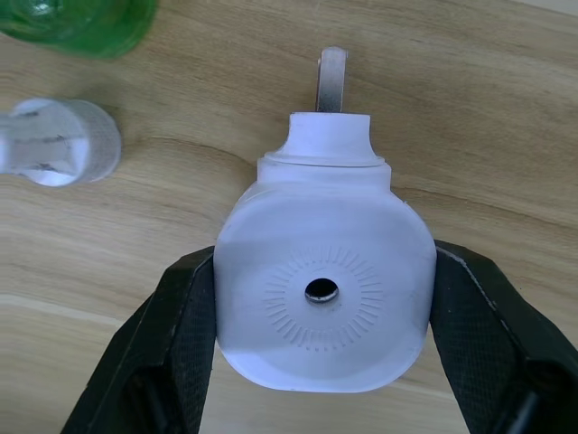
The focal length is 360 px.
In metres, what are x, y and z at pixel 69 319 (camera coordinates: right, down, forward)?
(-0.086, 0.041, 0.137)

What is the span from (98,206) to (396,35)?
0.117 metres

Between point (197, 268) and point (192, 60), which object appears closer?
point (197, 268)

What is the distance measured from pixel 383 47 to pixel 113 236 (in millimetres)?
114

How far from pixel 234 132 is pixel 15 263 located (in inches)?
3.82

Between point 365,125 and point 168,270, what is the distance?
2.25 inches

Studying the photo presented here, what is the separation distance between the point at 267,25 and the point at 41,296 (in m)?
0.129

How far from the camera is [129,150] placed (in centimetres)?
12.0

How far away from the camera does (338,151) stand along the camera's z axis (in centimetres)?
8.4

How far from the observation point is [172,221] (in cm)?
12.6

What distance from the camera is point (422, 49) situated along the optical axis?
0.113 meters

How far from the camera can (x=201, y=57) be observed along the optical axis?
114 millimetres

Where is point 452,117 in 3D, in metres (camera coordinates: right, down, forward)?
(0.055, -0.033, 0.117)

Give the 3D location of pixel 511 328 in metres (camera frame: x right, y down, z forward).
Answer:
(0.039, 0.020, 0.061)

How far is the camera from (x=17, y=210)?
0.412ft

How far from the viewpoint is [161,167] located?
12.1 cm

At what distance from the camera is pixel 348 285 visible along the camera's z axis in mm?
86

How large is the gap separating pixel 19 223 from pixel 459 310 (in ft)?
0.480

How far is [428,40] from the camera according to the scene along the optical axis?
0.112 metres

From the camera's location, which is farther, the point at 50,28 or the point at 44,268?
the point at 44,268

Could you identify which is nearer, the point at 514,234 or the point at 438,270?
the point at 438,270
